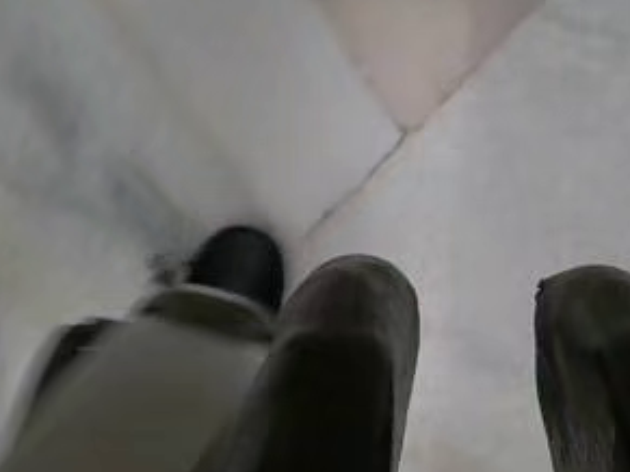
Taking depth into account, the spot at pixel column 494, row 202 and the spot at pixel column 291, row 111 are 163 mm apart.
The camera is separated from the spot at pixel column 397, row 226 by 642 mm.
The segment joining the spot at pixel column 141, row 3 and the spot at pixel column 397, row 226 has a length of 240 mm.
